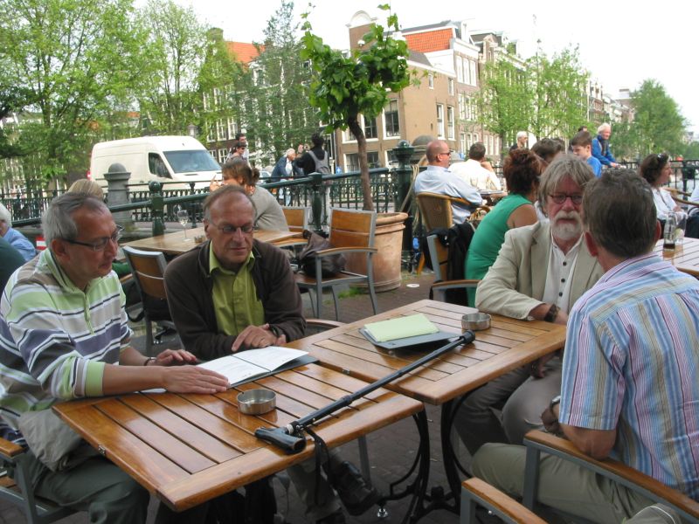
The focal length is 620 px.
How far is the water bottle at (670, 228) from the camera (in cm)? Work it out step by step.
Opposite edges: (671, 212), (668, 249)
Real span ≈ 24.6 cm
Apparent span = √((671 - 668)² + (249 - 212)²) = 37 px
Distance = focal length × real span / apparent span = 620 × 24.6 / 37 = 412.2 cm
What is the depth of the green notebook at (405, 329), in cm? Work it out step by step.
Opposite edges: (368, 333), (432, 322)
Real span ≈ 26.5 cm
Apparent span = √((432 - 368)² + (333 - 322)²) = 65 px
Distance = focal length × real span / apparent span = 620 × 26.5 / 65 = 252.8 cm
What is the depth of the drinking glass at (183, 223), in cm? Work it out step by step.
Opposite edges: (179, 209), (184, 236)
Real span ≈ 26.0 cm
Apparent span = √((184 - 179)² + (236 - 209)²) = 27 px
Distance = focal length × real span / apparent span = 620 × 26.0 / 27 = 597.0 cm
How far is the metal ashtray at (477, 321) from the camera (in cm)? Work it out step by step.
Opposite edges: (460, 321), (491, 321)
Real span ≈ 12.9 cm
Apparent span = 491 - 460 = 31 px
Distance = focal length × real span / apparent span = 620 × 12.9 / 31 = 258.0 cm
